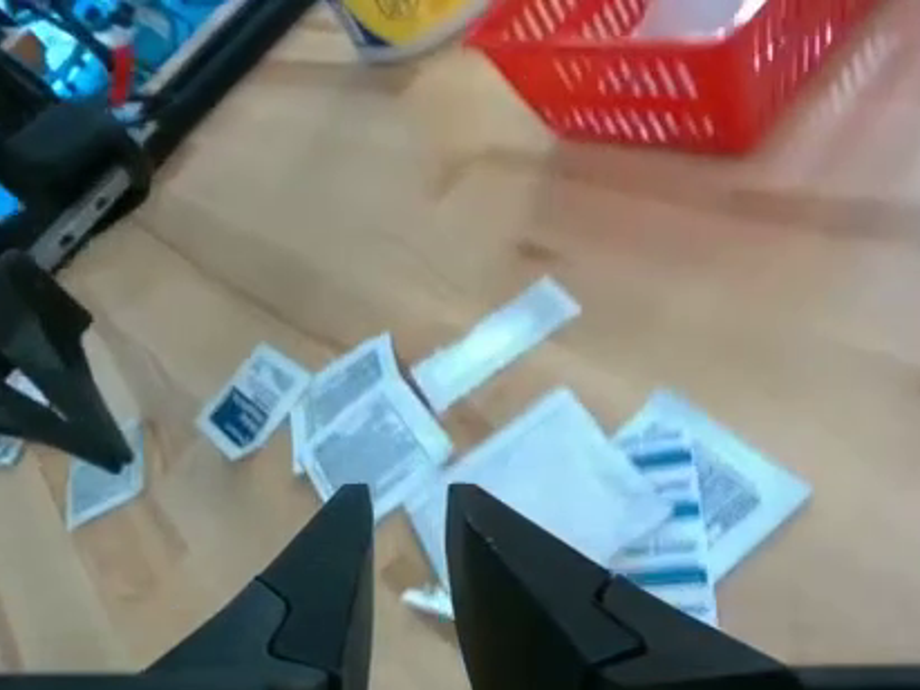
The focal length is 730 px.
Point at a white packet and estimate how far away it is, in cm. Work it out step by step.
Location: (240, 417)
Edge pixels: (217, 445), (290, 360)
Size in pixels = sqrt((290 - 217)**2 + (445 - 360)**2) = 112 px
Actual size ~ 4.8 cm
Depth = focal length * actual size / size in pixels = 730 * 4.8 / 112 = 31.3 cm
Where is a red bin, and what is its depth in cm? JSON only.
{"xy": [695, 92], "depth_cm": 22.8}
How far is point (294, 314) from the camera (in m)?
0.34
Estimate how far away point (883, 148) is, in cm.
21.7
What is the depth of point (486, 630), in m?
0.09
